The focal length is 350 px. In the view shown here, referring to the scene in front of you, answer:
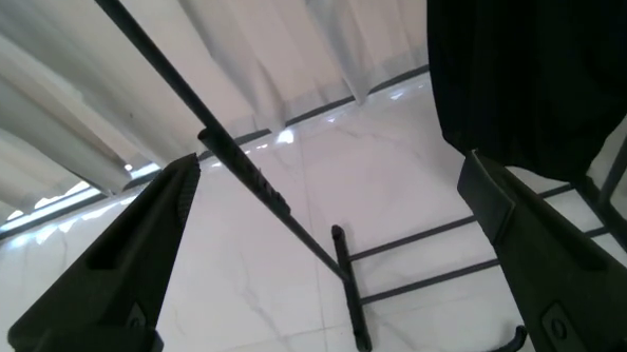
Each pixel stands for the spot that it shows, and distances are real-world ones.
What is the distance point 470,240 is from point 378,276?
0.293 meters

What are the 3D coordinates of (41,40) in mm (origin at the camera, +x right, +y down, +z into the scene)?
(-915, -458, 1107)

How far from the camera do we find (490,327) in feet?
2.916

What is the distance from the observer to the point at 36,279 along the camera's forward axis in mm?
1669

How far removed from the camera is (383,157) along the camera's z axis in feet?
4.312

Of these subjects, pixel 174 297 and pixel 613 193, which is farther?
pixel 174 297

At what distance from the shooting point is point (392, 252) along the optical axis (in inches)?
43.09

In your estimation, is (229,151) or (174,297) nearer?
(229,151)

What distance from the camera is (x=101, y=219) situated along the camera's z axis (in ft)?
5.680

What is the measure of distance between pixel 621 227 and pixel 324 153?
0.950 m

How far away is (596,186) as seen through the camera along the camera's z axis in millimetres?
965

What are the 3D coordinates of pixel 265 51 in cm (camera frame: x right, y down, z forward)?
(-18.7, -49.0, 133.0)

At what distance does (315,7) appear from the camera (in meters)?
1.216

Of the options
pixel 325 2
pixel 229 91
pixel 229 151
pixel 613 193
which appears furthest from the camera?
pixel 229 91

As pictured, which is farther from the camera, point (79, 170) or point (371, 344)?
point (79, 170)

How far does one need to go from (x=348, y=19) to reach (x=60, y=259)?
1794mm

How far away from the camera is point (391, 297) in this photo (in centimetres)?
101.9

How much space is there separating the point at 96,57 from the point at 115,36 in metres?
0.123

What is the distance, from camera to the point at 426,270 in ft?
3.365

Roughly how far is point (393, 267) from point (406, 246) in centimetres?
8.1

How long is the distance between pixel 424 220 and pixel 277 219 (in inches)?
21.50

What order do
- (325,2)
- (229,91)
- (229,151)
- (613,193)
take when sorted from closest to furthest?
(229,151) → (613,193) → (325,2) → (229,91)

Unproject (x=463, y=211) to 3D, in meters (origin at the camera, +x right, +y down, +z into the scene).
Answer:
(0.467, 0.110, 1.071)
